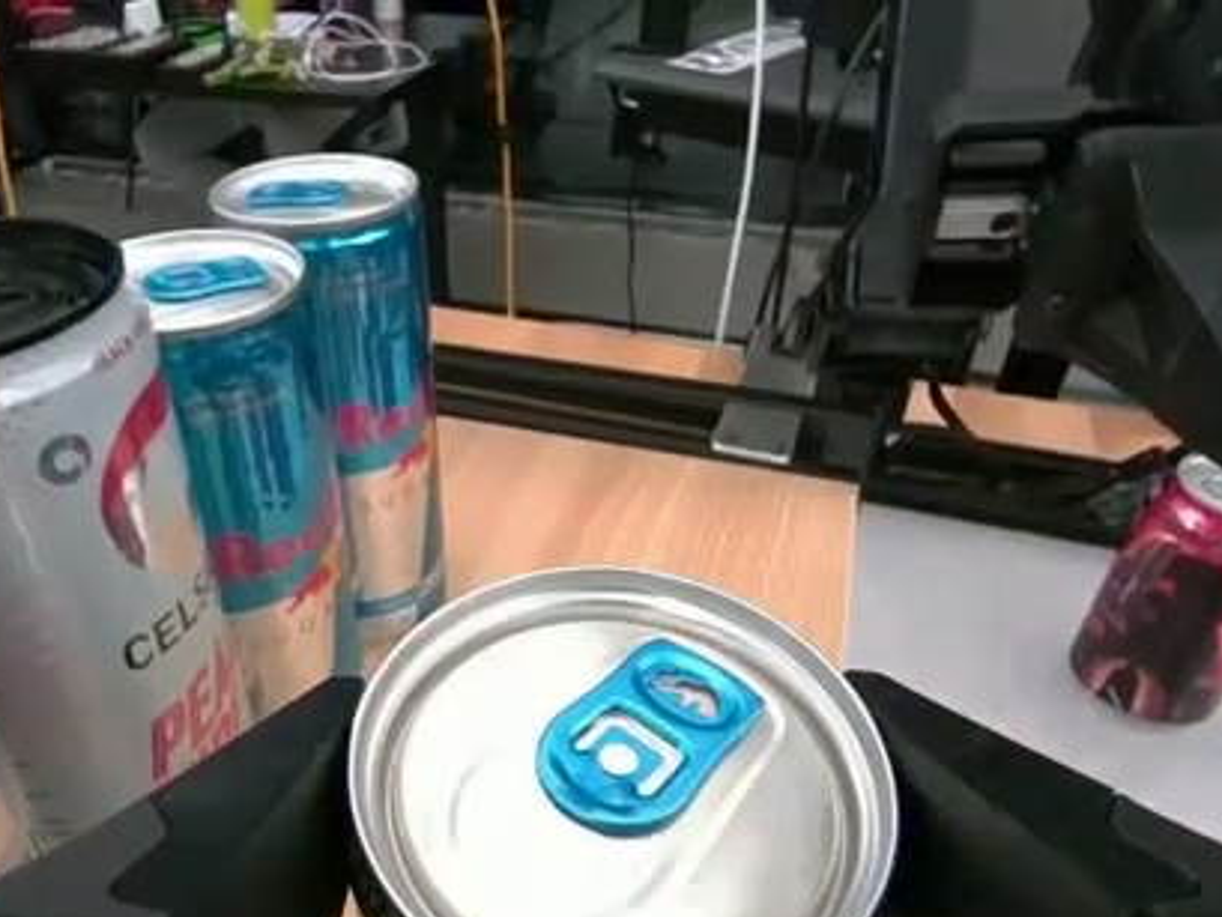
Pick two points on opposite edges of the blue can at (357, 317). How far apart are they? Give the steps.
Actual size: about 12.4 cm
Opposite edges: (301, 155), (444, 567)
Apparent size = sqrt((444 - 301)^2 + (567 - 155)^2) = 436 px
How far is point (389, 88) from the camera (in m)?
1.79
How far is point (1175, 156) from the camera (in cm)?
19.8
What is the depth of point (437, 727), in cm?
9.3
